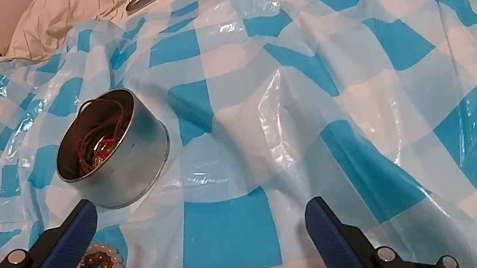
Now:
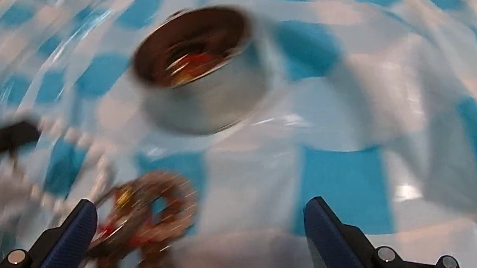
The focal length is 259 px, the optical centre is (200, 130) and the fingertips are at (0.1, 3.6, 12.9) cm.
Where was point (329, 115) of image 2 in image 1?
[216, 167]
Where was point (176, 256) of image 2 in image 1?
out of view
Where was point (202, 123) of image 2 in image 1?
[119, 197]
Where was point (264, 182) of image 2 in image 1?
[160, 243]
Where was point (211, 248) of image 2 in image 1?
out of view
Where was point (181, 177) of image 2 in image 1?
[107, 246]
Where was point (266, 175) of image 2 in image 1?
[161, 237]
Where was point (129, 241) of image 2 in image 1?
out of view
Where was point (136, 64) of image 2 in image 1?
[61, 157]
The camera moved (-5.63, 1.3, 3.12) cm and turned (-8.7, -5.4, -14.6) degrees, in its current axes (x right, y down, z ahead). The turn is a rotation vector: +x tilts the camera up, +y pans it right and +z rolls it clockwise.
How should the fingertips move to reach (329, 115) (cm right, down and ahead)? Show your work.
Same point in image 1: (216, 167)
Lens distortion: too large to triangulate
Depth ~ 14.6 cm
Right of the camera ~ 8.0 cm
Down from the camera ~ -0.9 cm
Offset = (right, down, depth) - fingertips = (8.0, -0.9, 14.6) - (0.1, 3.6, 12.9) = (7.9, -4.5, 1.7) cm
Between the fingers? no
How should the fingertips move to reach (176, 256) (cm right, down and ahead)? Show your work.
Same point in image 1: out of view, so can't triangulate
Depth ~ 12.4 cm
Right of the camera ~ -1.3 cm
Down from the camera ~ 6.6 cm
Offset = (right, down, depth) - fingertips = (-1.3, 6.6, 12.4) - (0.1, 3.6, 12.9) = (-1.4, 3.0, -0.5) cm
Between the fingers? no
